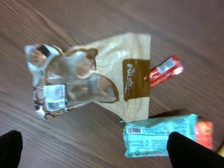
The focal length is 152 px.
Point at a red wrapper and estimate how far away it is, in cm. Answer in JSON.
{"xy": [164, 72], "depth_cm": 27.8}
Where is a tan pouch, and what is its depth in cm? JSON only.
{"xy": [127, 79], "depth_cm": 25.1}
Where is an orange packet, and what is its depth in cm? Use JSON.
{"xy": [204, 130], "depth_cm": 27.4}
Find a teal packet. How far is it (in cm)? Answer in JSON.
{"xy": [160, 136], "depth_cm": 27.0}
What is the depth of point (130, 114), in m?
0.27
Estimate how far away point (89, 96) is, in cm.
27.0
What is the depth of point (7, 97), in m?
0.30
